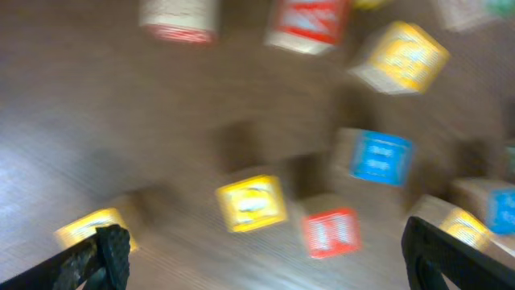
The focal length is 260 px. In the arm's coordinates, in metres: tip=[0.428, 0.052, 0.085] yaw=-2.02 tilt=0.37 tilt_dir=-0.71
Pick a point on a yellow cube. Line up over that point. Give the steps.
Yellow cube: pixel (251, 200)
Going straight down, the gripper lands at: (244, 187)
Gap right in the picture ≈ 0.005 m
Gap up in the picture ≈ -0.009 m
Picture right, in the arm's axes = (cos(yaw), sin(yaw)) = (cos(-2.02), sin(-2.02)) = (-0.434, -0.901)
Picture up, in the arm's axes = (-sin(yaw), cos(yaw)) = (0.901, -0.434)
Move = gap right * picture right + gap up * picture up = 0.005 * (-0.434, -0.901) + (-0.009) * (0.901, -0.434) = (-0.010, -0.001) m
New position = tip + move = (0.428, 0.052) + (-0.010, -0.001) = (0.418, 0.051) m
Length of the move = sqrt((-0.010)^2 + (-0.001)^2) = 0.010 m
Lined up before moving (within 0.02 m)? 0.010 < 0.02, so yes
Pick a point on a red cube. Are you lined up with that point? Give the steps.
Red cube: pixel (330, 232)
Going straight down, the gripper lands at: (244, 187)
Gap right in the picture ≈ 0.056 m
Gap up in the picture ≈ -0.029 m
Picture right, in the arm's axes = (cos(yaw), sin(yaw)) = (cos(-2.02), sin(-2.02)) = (-0.434, -0.901)
Picture up, in the arm's axes = (-sin(yaw), cos(yaw)) = (0.901, -0.434)
Move = gap right * picture right + gap up * picture up = 0.056 * (-0.434, -0.901) + (-0.029) * (0.901, -0.434) = (-0.050, -0.038) m
New position = tip + move = (0.428, 0.052) + (-0.050, -0.038) = (0.378, 0.014) m
Length of the move = sqrt((-0.050)^2 + (-0.038)^2) = 0.063 m
Lined up (within 0.02 m)? 0.063 >= 0.02, so no
